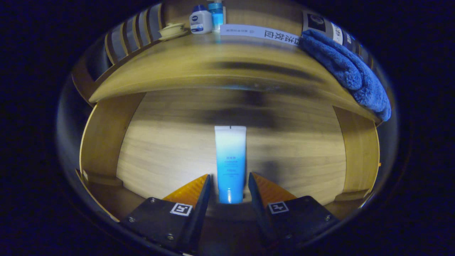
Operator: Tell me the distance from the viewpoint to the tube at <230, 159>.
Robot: 14.4 cm
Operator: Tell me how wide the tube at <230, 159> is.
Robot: 3.8 cm
